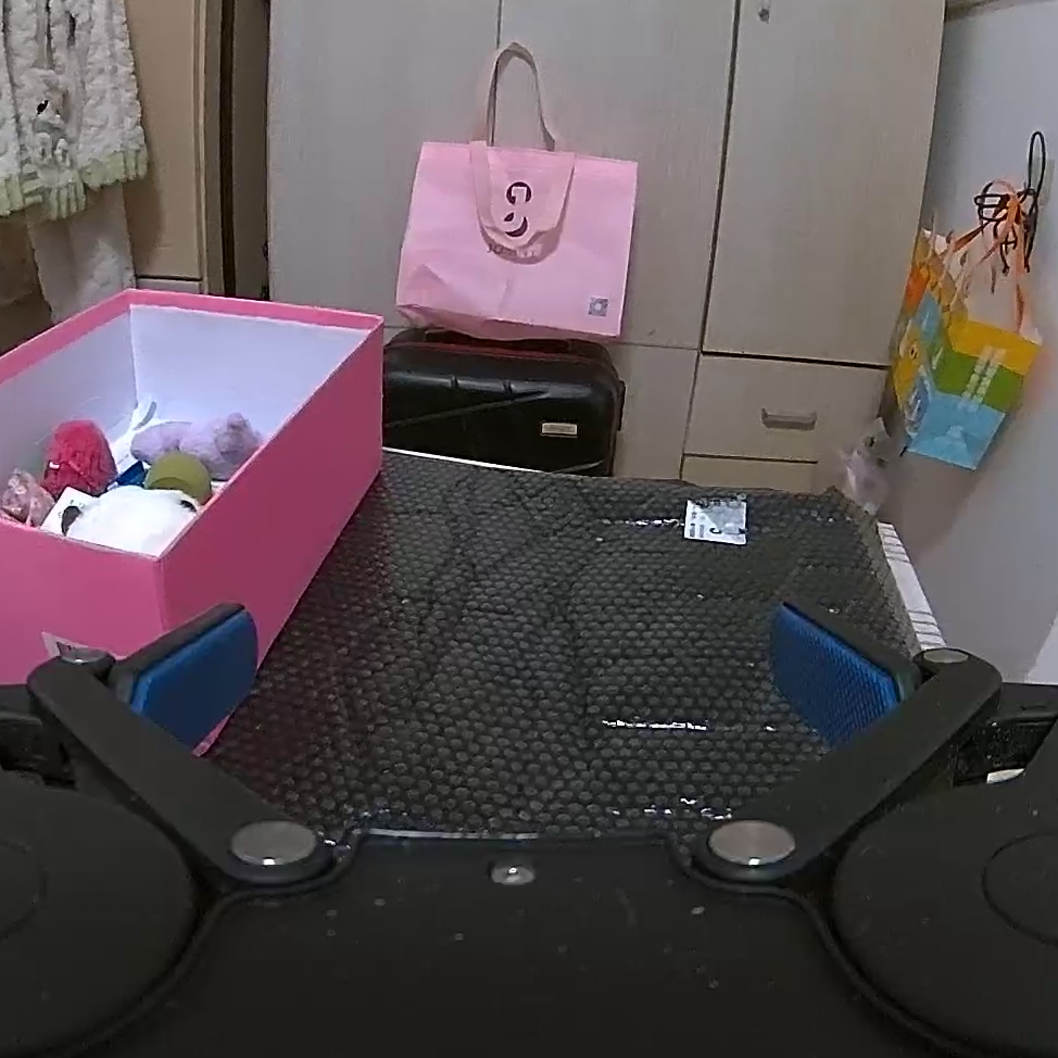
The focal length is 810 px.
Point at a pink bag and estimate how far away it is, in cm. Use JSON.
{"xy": [519, 240], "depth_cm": 110.3}
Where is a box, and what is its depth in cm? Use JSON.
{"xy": [260, 525], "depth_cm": 35.4}
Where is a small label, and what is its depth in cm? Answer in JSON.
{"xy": [706, 519], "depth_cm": 51.8}
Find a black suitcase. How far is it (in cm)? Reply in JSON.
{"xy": [543, 406], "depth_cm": 108.5}
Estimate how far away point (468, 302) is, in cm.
110.8
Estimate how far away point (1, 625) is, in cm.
29.9
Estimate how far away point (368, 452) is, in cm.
52.5
